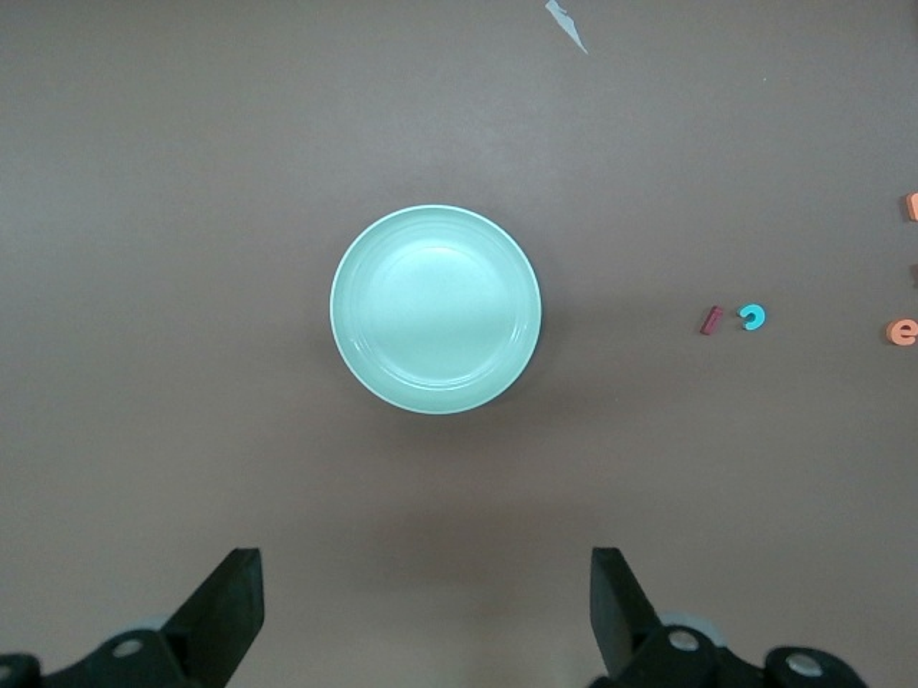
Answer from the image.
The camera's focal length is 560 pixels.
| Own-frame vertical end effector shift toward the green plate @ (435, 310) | up |
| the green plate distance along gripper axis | 15.1in |
